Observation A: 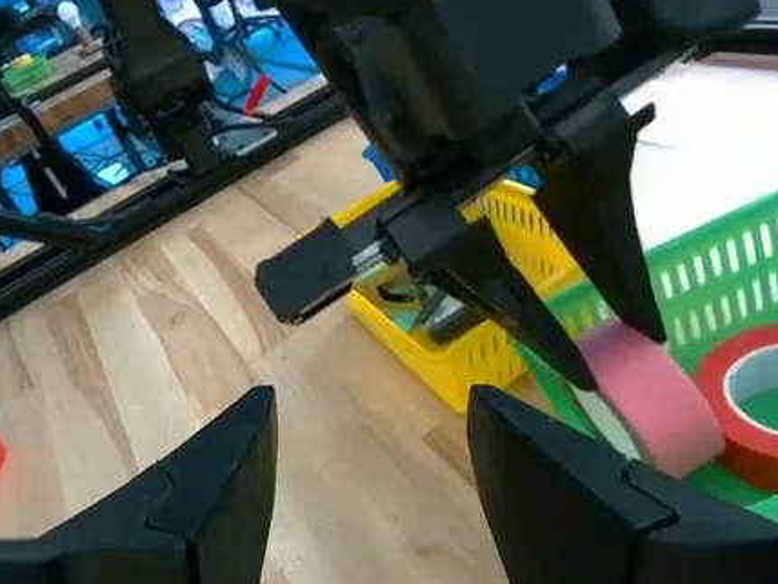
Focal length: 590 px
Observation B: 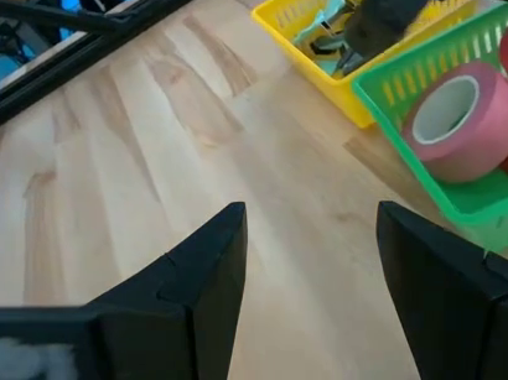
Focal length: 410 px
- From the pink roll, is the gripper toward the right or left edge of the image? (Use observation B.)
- left
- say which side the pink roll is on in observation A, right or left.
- right
